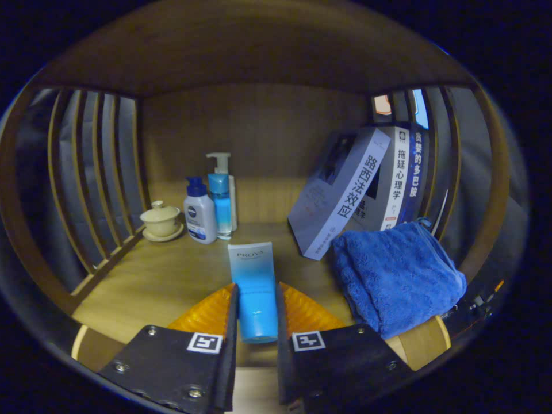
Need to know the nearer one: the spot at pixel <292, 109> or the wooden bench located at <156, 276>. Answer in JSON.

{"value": "wooden bench located at <156, 276>"}

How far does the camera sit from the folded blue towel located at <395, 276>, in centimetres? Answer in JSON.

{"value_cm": 16.4}

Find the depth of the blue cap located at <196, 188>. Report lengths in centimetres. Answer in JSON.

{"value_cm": 30.2}

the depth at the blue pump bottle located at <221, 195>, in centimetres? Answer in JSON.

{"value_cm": 32.7}

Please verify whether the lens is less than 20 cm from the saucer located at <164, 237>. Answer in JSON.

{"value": false}

